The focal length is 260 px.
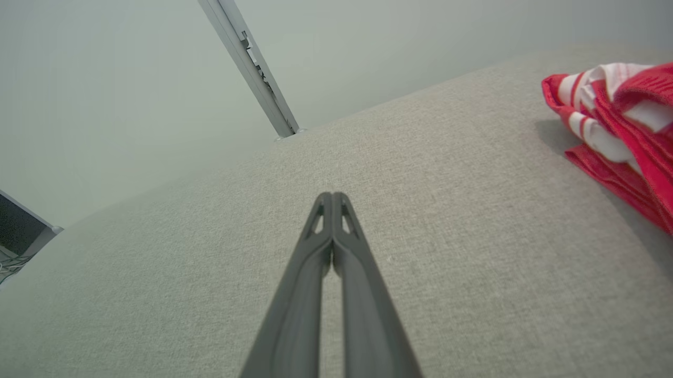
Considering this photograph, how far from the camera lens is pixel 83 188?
802 mm

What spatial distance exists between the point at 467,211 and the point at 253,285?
168mm

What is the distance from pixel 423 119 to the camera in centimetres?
28.9

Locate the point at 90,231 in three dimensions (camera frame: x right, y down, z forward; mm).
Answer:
(-420, 78, 432)

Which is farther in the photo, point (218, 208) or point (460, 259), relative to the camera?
point (218, 208)

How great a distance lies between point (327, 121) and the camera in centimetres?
68.4

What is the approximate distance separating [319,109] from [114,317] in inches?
22.26

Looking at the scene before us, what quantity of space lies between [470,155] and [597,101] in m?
0.086

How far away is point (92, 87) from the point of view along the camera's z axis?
609mm

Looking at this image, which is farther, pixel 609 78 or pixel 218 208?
pixel 218 208

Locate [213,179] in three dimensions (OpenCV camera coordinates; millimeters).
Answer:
(-179, -11, 382)

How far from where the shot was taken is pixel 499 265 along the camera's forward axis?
148 millimetres

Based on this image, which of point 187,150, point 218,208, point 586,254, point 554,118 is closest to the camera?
point 586,254

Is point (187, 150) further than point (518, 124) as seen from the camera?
Yes

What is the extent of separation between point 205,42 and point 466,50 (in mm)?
577

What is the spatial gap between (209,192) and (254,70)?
385 millimetres

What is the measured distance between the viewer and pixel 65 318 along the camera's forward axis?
261 millimetres

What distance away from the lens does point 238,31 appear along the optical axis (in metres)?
0.554

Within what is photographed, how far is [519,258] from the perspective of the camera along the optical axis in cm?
14.6

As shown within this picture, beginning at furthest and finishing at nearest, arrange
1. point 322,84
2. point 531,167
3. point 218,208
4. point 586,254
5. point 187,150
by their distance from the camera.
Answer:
1. point 187,150
2. point 322,84
3. point 218,208
4. point 531,167
5. point 586,254

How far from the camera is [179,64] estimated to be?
588 millimetres

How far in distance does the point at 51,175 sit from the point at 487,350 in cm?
115.5

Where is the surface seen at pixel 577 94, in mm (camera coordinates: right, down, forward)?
(171, -65, 175)
